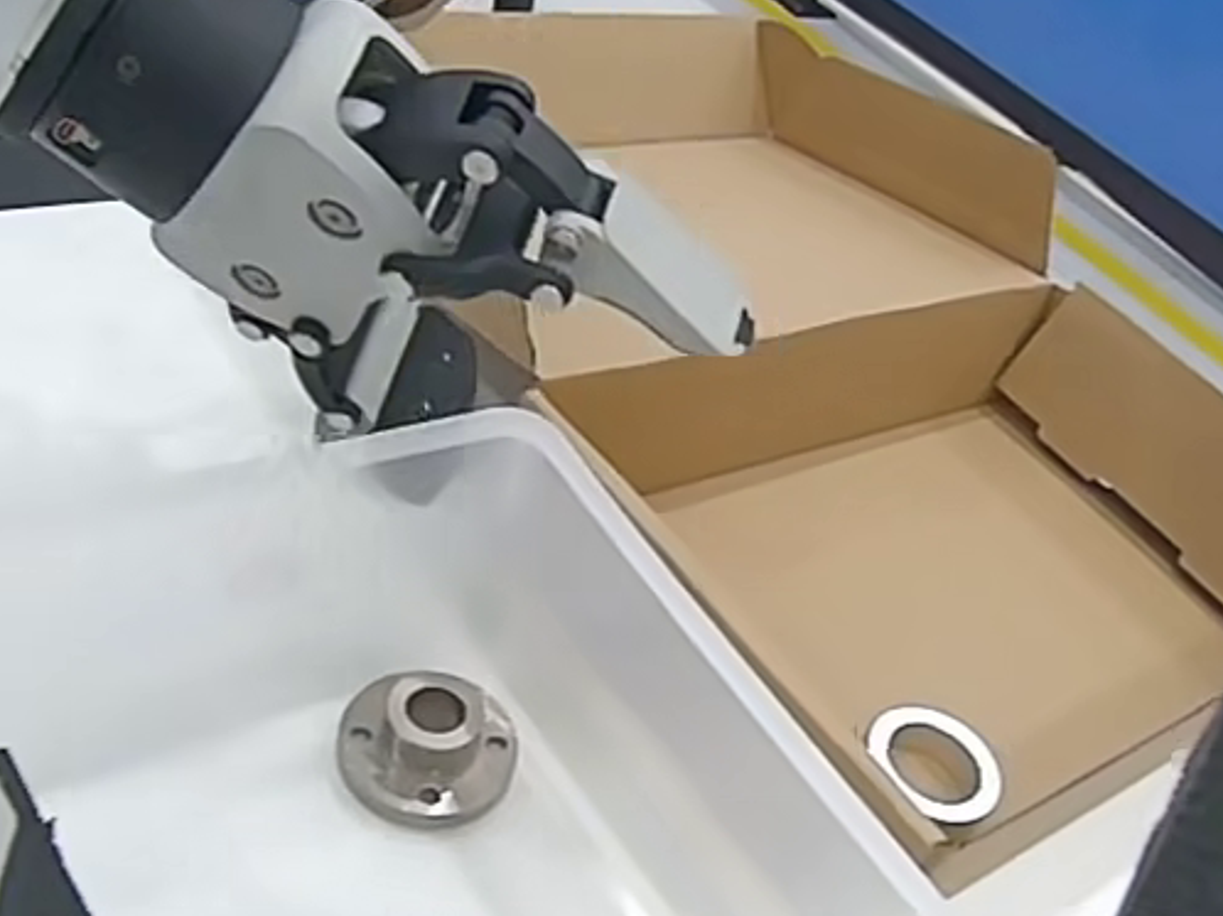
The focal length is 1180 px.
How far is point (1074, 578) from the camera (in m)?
0.507
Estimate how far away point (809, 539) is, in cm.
47.8
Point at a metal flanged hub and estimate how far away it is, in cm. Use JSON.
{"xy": [421, 742], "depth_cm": 34.8}
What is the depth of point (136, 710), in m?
0.346
